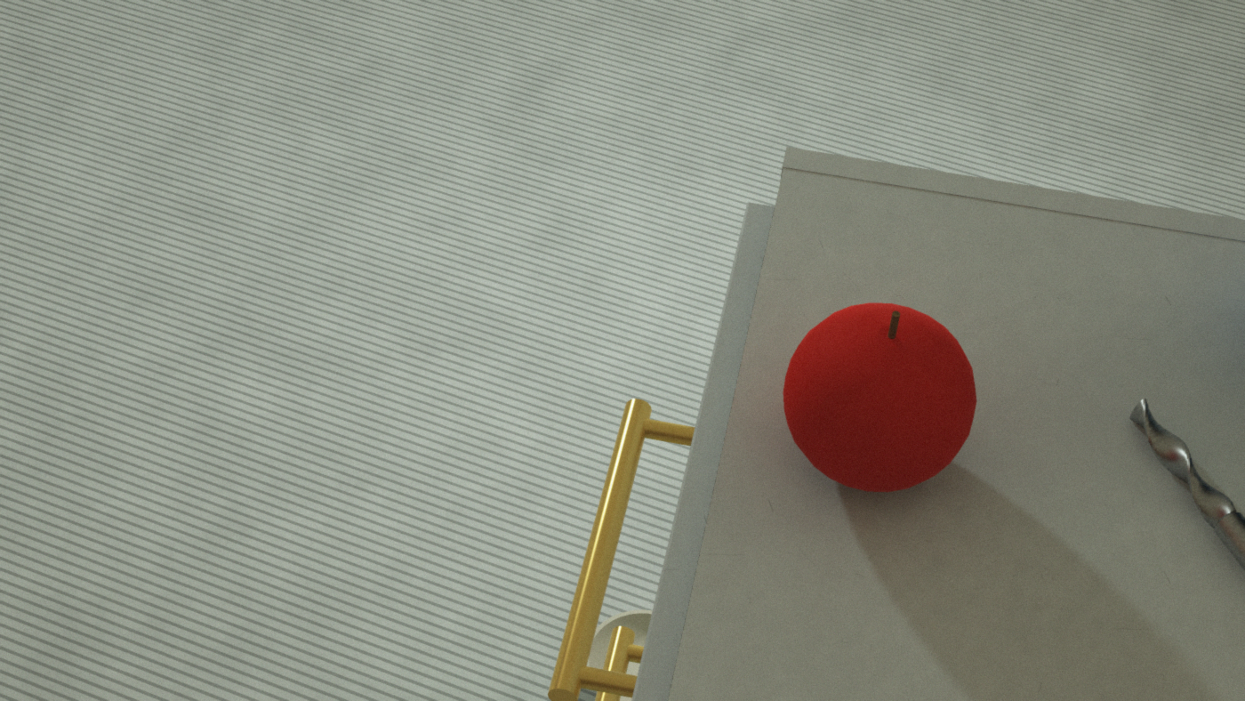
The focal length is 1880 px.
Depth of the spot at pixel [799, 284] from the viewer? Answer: around 69 centimeters
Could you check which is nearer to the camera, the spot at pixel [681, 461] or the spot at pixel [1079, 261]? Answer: the spot at pixel [1079, 261]
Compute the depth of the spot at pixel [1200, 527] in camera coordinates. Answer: around 62 centimeters
